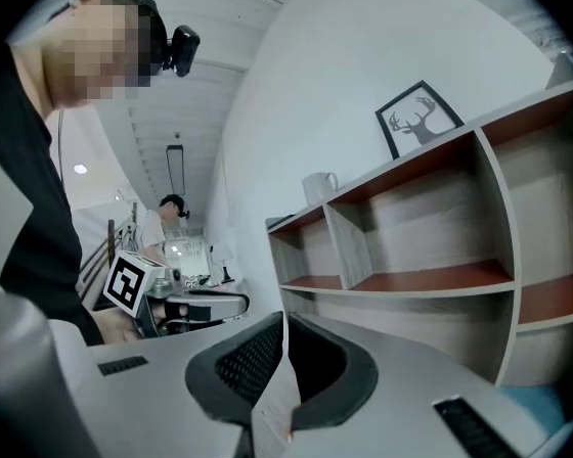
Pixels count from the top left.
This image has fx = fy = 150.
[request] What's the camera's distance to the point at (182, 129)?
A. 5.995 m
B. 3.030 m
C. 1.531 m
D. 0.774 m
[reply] C
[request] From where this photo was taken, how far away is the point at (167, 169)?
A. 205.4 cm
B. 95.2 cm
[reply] A
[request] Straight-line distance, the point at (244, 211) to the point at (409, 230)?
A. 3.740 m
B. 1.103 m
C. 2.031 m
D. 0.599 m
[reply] B
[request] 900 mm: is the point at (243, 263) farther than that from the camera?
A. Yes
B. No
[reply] A
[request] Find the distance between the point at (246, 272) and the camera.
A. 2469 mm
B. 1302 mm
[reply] B
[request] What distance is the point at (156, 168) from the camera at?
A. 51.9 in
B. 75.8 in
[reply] B
